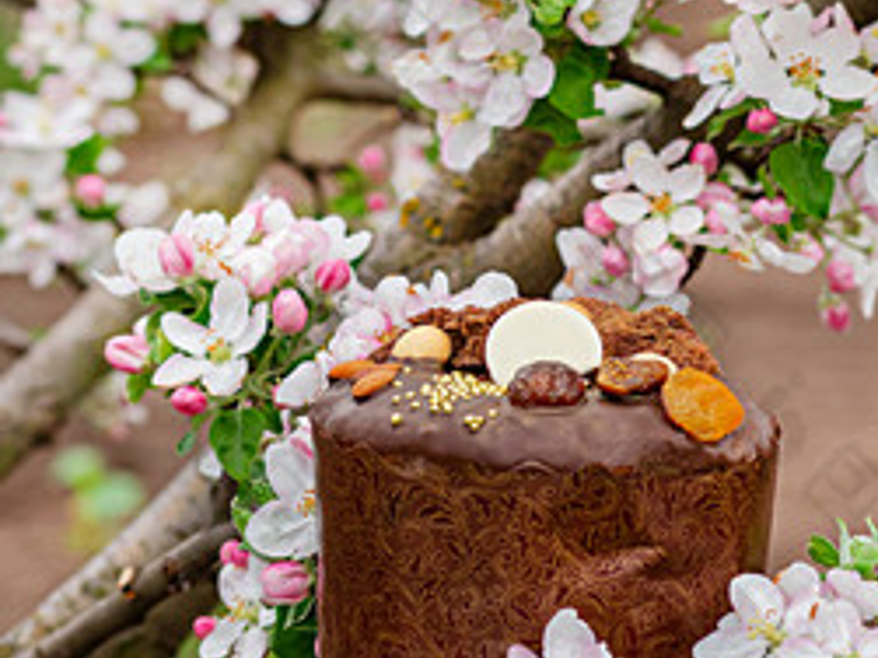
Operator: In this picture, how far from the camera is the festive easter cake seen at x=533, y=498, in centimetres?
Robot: approx. 87.8cm
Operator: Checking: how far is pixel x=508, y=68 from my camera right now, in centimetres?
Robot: approx. 109.8cm
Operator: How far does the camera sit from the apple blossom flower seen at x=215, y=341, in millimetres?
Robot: approx. 974mm
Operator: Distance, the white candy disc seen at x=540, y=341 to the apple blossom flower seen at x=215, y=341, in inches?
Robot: approx. 4.7in
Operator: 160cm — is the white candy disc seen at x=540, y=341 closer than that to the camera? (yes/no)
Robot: yes
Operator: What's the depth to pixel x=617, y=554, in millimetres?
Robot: approx. 887mm
